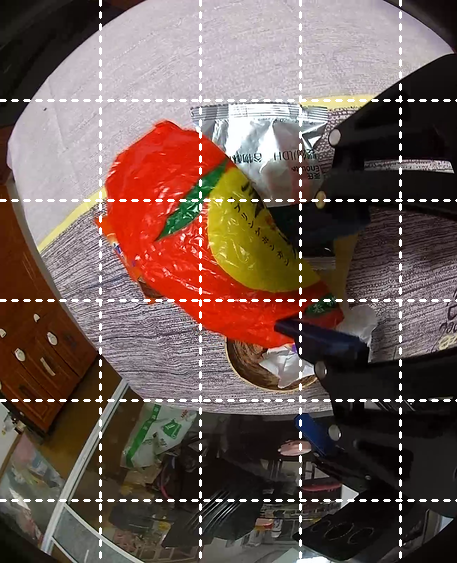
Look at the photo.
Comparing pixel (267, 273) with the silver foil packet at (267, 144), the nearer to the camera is pixel (267, 273).
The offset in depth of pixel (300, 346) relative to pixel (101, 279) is -13.1 centimeters.
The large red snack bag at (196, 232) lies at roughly 10.1 centimeters from the camera.
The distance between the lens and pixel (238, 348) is 17.8 centimeters.
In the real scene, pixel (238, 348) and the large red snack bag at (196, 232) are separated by 11.3 centimeters, point to point.
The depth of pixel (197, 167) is 10.0 centimeters.
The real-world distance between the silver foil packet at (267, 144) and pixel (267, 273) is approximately 9.6 centimeters.
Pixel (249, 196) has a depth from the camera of 10.0 centimeters.
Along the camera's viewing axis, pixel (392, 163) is 10.7 centimeters out.
